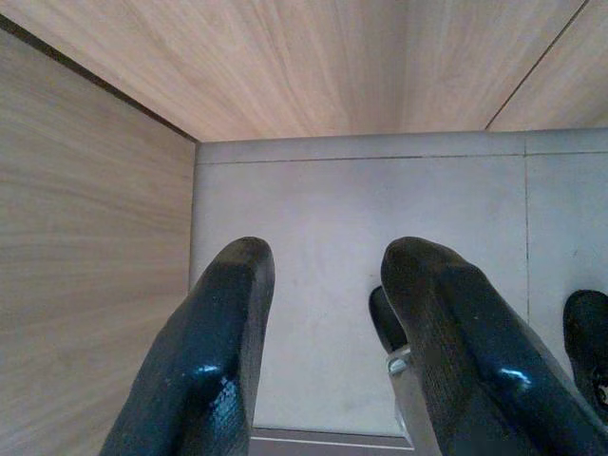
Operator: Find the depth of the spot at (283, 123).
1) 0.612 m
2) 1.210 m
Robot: 1) 0.612 m
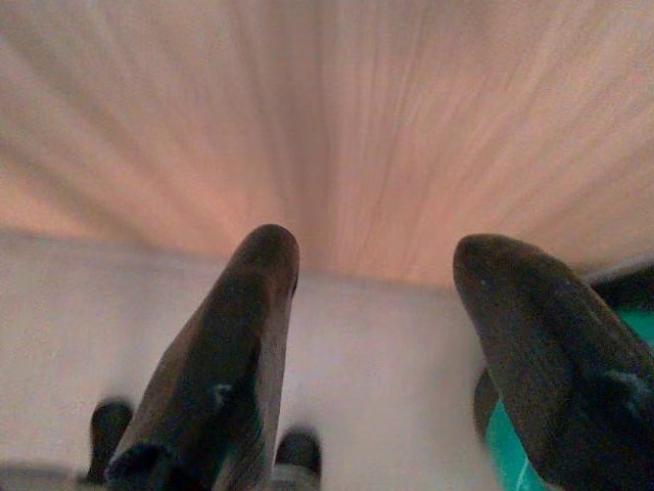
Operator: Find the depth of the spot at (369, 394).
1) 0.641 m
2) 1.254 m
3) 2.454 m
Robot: 1) 0.641 m
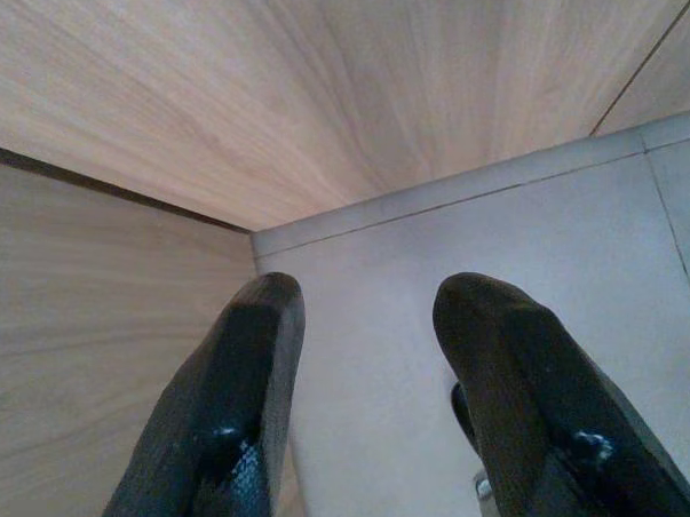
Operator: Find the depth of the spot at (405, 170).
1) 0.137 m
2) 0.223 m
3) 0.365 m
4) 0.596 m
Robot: 4) 0.596 m
